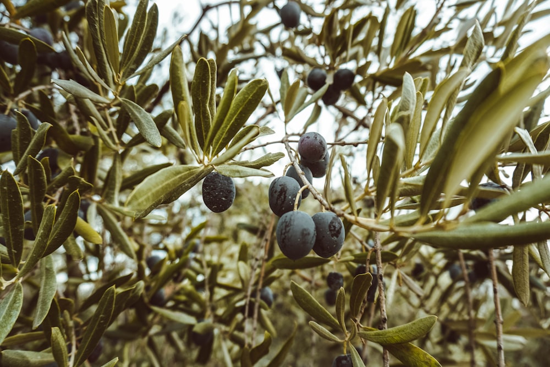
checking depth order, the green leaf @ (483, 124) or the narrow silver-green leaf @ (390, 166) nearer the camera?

The green leaf is nearer.

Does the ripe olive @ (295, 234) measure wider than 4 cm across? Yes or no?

no

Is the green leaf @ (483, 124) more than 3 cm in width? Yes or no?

no

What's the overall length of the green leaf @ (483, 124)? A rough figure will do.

It's 6 cm long.

